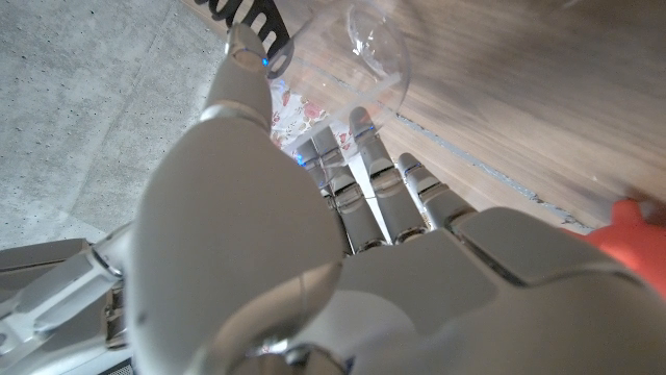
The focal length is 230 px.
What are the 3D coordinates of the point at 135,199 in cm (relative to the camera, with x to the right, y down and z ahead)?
(-70.9, 2.0, 85.6)

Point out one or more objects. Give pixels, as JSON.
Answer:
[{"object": "clear wall", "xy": [343, 63]}]

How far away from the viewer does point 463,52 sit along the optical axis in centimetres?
11.0

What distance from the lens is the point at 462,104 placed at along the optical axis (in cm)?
14.9

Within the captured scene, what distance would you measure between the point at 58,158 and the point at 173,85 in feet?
1.151

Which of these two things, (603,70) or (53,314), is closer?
(603,70)

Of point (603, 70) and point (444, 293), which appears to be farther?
point (603, 70)

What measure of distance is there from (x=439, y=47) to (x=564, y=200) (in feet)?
0.468

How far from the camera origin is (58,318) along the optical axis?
99 millimetres

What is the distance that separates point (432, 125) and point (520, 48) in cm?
12.2

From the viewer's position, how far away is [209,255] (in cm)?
4.6

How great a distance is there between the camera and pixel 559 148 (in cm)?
12.2

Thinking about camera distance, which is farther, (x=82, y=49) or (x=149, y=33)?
(x=149, y=33)

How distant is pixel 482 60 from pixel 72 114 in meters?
0.901

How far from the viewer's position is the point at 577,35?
73mm

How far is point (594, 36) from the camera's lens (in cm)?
7.0

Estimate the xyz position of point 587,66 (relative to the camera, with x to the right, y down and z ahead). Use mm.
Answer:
(87, -39, 78)

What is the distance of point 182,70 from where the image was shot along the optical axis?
0.724 meters
